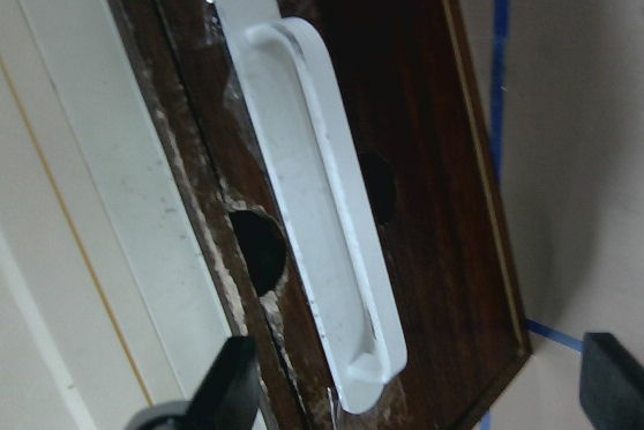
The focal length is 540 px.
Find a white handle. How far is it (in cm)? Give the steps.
Pixel: (281, 58)
Edge pixels: (277, 199), (360, 173)
Span in the image = √((360 - 277)² + (199 - 173)²) = 87 px
Actual span ≈ 3.9 cm
Depth = focal length · actual span / span in the image = 540 · 3.9 / 87 = 24.2 cm
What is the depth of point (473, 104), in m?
0.34
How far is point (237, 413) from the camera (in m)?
0.12
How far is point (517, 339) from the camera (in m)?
0.39
